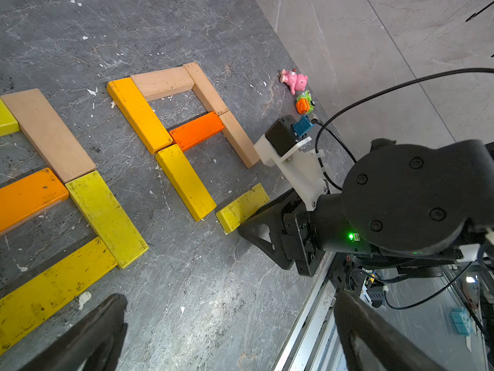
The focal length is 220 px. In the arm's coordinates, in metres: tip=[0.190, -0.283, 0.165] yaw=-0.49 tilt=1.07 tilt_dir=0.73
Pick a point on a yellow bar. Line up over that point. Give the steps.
Yellow bar: at (95, 200)
Going straight down, the gripper lands at: (147, 311)
Offset right in the image ≈ -0.067 m
Offset up in the image ≈ 0.085 m
Image right, in the arm's axes = (cos(yaw), sin(yaw)) = (cos(-0.49), sin(-0.49)) = (0.882, -0.471)
Image up, in the arm's axes = (-sin(yaw), cos(yaw)) = (0.471, 0.882)
Move = offset right × image right + offset up × image up = -0.067 × (0.882, -0.471) + 0.085 × (0.471, 0.882) = (-0.019, 0.107) m
New position = tip + move = (0.190, -0.283) + (-0.019, 0.107) = (0.171, -0.176) m
Length of the move = √((-0.019)² + 0.107²) = 0.109 m
Lined up already (within 0.02 m)? 0.109 ≥ 0.02, so no
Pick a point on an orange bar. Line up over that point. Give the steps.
Orange bar: at (203, 127)
Going straight down, the gripper lands at: (147, 311)
Offset right in the image ≈ 0.033 m
Offset up in the image ≈ 0.214 m
Image right, in the arm's axes = (cos(yaw), sin(yaw)) = (cos(-0.49), sin(-0.49)) = (0.882, -0.471)
Image up, in the arm's axes = (-sin(yaw), cos(yaw)) = (0.471, 0.882)
Move = offset right × image right + offset up × image up = 0.033 × (0.882, -0.471) + 0.214 × (0.471, 0.882) = (0.130, 0.173) m
New position = tip + move = (0.190, -0.283) + (0.130, 0.173) = (0.320, -0.110) m
Length of the move = √(0.130² + 0.173²) = 0.216 m
Lined up already (within 0.02 m)? 0.216 ≥ 0.02, so no
